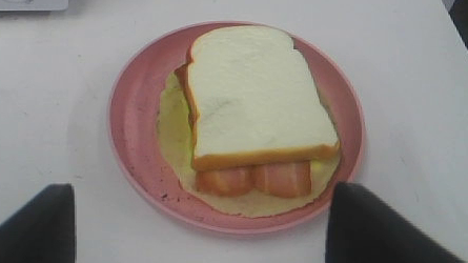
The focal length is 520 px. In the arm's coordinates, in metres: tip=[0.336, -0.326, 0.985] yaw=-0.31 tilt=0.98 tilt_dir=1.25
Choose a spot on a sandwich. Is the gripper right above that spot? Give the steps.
Sandwich: pixel (256, 110)
Spot straight below the gripper: below the picture
Error right in the picture ~ 0.050 m
Error up in the picture ~ 0.169 m
Picture right, in the arm's axes = (cos(yaw), sin(yaw)) = (cos(-0.31), sin(-0.31)) = (0.952, -0.305)
Picture up, in the arm's axes = (-sin(yaw), cos(yaw)) = (0.305, 0.952)
Move = error right * picture right + error up * picture up = 0.050 * (0.952, -0.305) + 0.169 * (0.305, 0.952) = (0.099, 0.146) m
Goal = tip + move = (0.336, -0.326) + (0.099, 0.146) = (0.435, -0.180) m
Distance to move = sqrt(0.099**2 + 0.146**2) = 0.176 m
Lined up (within 0.02 m)? 0.176 >= 0.02, so no
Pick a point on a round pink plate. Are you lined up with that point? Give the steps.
Round pink plate: pixel (135, 126)
Spot straight below the gripper: below the picture
Error right in the picture ~ -0.046 m
Error up in the picture ~ 0.182 m
Picture right, in the arm's axes = (cos(yaw), sin(yaw)) = (cos(-0.31), sin(-0.31)) = (0.952, -0.305)
Picture up, in the arm's axes = (-sin(yaw), cos(yaw)) = (0.305, 0.952)
Move = error right * picture right + error up * picture up = -0.046 * (0.952, -0.305) + 0.182 * (0.305, 0.952) = (0.012, 0.187) m
Goal = tip + move = (0.336, -0.326) + (0.012, 0.187) = (0.348, -0.139) m
Distance to move = sqrt(0.012**2 + 0.187**2) = 0.187 m
Lined up (within 0.02 m)? 0.187 >= 0.02, so no
